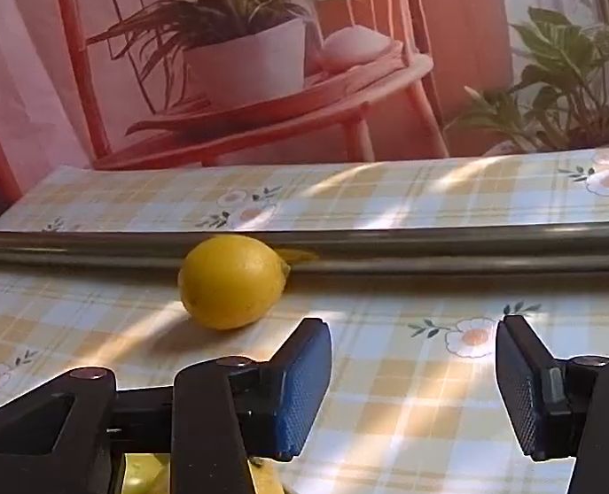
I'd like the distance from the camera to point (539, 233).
34.2 cm.
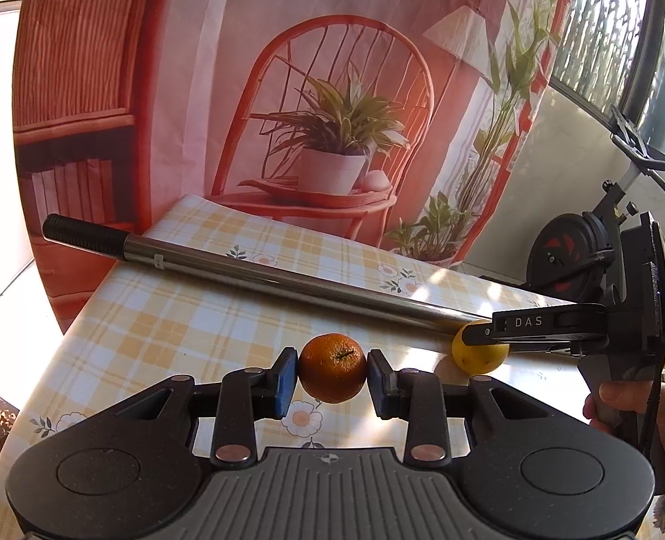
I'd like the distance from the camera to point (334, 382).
13.4 cm.
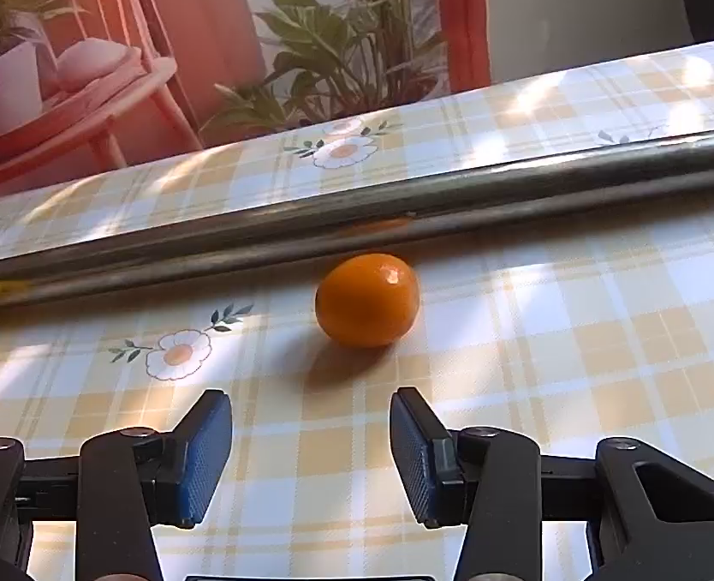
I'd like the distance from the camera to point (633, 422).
19.8 cm.
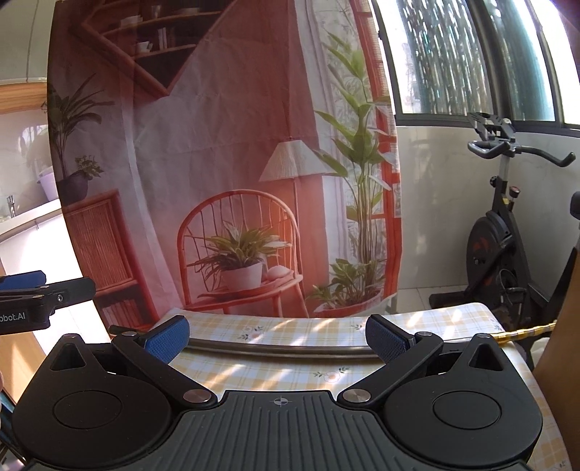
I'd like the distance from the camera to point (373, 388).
6.0 cm.
